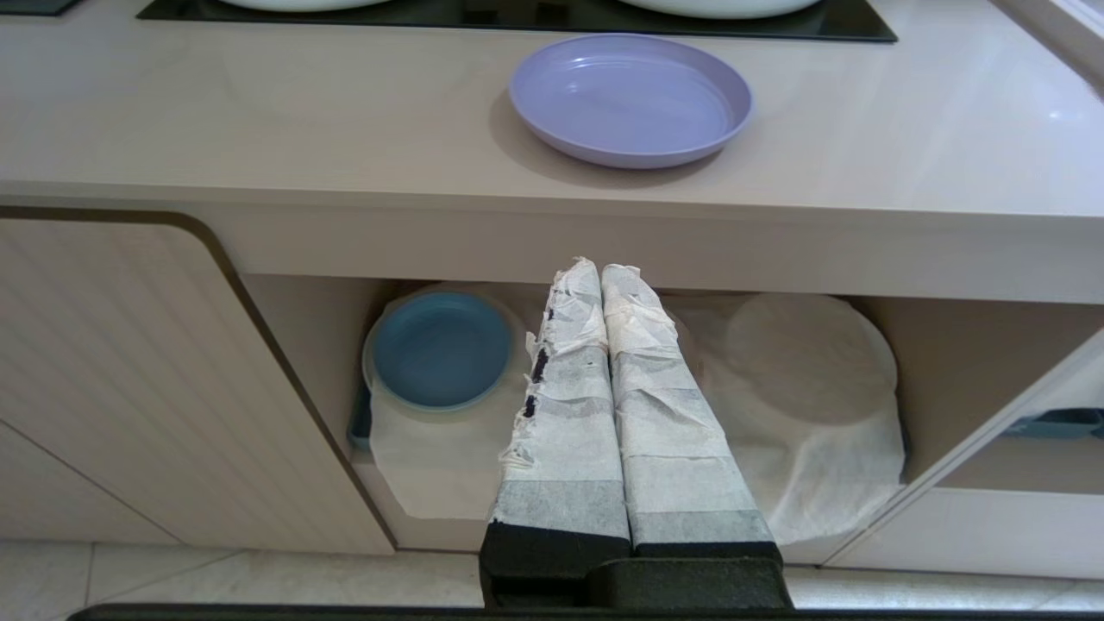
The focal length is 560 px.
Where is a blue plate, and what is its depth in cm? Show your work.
Position in the image: (442, 347)
Edges: (371, 350), (512, 350)
Apparent size = 512 - 371 = 141 px
Physical size ≈ 20.3 cm
Distance from the camera = focal length · physical size / apparent size = 560 · 20.3 / 141 = 80.6 cm
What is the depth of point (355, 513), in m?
0.881
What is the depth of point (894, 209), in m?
0.409
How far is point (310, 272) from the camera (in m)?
0.476
